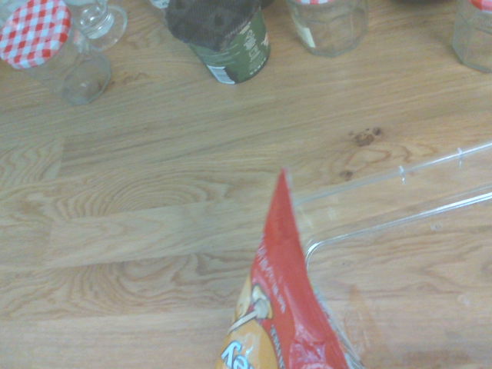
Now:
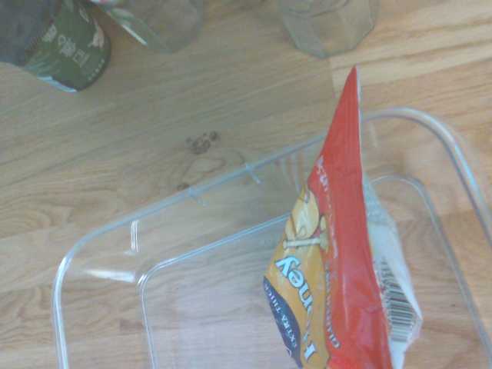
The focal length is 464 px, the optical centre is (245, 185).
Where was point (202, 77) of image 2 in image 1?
[364, 80]
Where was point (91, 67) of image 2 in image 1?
[256, 62]
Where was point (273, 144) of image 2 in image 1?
[439, 142]
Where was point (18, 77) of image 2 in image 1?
[171, 66]
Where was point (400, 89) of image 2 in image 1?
out of view
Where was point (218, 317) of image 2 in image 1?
[388, 291]
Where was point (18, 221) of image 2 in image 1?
[171, 194]
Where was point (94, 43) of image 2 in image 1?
[264, 42]
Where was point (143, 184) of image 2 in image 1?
[304, 169]
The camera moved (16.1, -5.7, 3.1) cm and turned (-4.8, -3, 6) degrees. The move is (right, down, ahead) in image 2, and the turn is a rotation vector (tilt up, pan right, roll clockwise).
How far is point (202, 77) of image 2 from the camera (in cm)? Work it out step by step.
In image 1: (364, 80)
Lens distortion: small
Corrected for the turn = (364, 80) rotated by (4.8, 3, -6) degrees = (379, 23)
Disparity in x = 379 - 202 = 177 px
Pixels from centre = 379 - 245 = 134 px
Depth = (focal length * move right - pixels from centre * move ahead) / disparity = (464 * 16.1 - 134 * 3.1) / 177 = (7470.4 - 415.4) / 177 = 7055 / 177 = 39.9 cm
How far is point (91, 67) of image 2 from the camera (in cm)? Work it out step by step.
In image 1: (256, 62)
Lens distortion: small
Corrected for the turn = (256, 62) rotated by (4.8, 3, -6) degrees = (266, 17)
Disparity in x = 266 - 91 = 175 px
Pixels from centre = 266 - 245 = 21 px
Depth = (focal length * move right - pixels from centre * move ahead) / disparity = (464 * 16.1 - 21 * 3.1) / 175 = (7470.4 - 65.1) / 175 = 7405.3 / 175 = 42.3 cm
